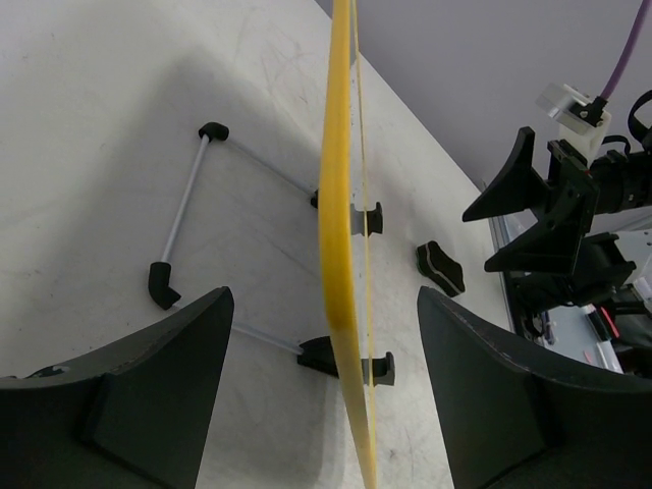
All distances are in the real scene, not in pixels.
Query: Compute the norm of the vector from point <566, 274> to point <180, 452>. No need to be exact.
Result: 42 centimetres
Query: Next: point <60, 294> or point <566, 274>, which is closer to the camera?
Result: point <60, 294>
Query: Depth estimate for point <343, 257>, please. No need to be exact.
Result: 7 centimetres
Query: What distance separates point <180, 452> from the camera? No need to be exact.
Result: 10 centimetres
